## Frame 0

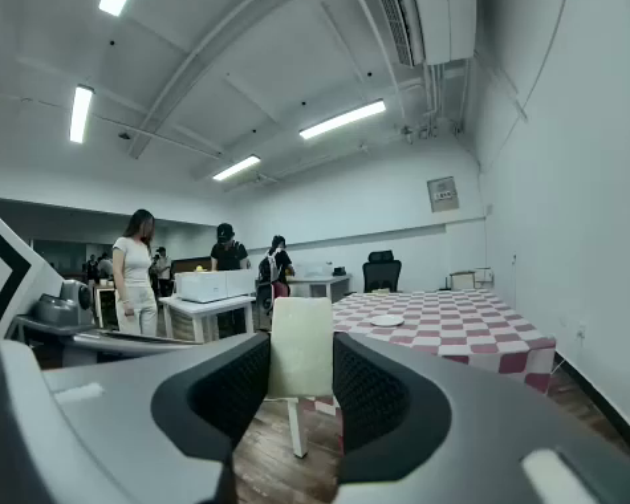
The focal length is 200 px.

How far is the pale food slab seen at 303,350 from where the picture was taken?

0.11 m

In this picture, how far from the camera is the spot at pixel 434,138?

2.96 m

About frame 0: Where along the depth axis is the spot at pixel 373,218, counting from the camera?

3.60 m

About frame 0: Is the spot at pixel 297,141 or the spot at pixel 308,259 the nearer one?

the spot at pixel 297,141

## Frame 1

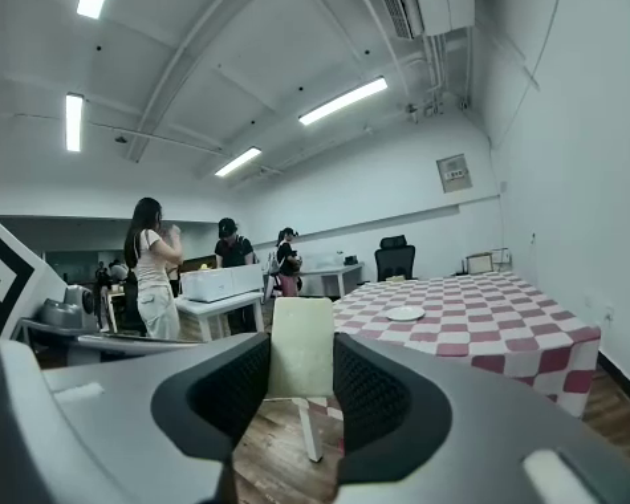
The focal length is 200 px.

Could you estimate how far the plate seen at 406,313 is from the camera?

0.76 m

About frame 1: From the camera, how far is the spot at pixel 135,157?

3.00 m

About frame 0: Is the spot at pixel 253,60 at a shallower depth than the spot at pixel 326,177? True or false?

true

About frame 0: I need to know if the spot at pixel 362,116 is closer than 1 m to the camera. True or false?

false

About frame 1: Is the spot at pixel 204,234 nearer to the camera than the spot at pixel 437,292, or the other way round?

the spot at pixel 437,292

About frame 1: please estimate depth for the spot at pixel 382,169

3.31 m

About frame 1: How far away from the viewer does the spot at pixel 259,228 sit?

5.17 m

